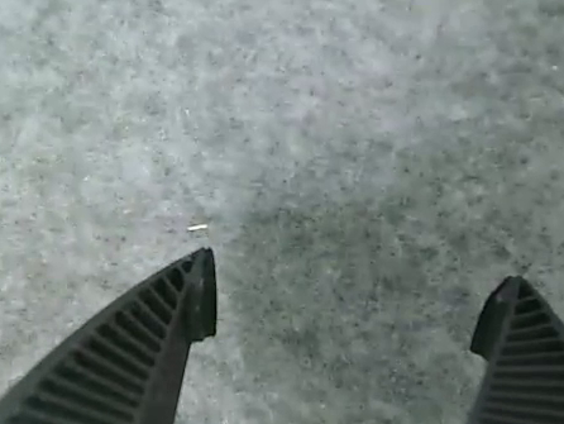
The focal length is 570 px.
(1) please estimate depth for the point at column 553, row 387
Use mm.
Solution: About 95 millimeters
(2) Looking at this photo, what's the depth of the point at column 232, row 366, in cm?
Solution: About 13.7 centimeters
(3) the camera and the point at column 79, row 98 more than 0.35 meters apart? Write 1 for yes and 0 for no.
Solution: 0
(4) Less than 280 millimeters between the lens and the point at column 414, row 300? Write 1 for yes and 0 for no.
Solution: 1
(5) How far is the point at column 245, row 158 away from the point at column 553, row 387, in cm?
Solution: About 8.0 centimeters
